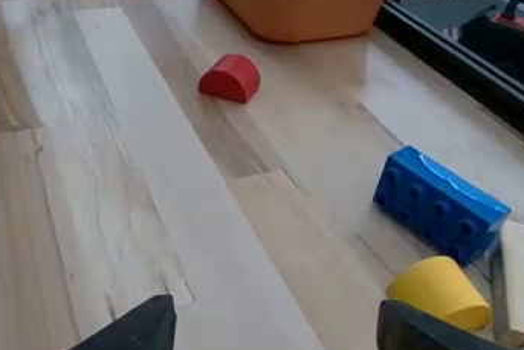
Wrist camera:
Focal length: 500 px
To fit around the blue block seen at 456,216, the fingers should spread 3.6 cm.
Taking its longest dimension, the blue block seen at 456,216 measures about 6.5 cm.
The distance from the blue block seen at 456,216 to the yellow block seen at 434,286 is 4.6 cm.
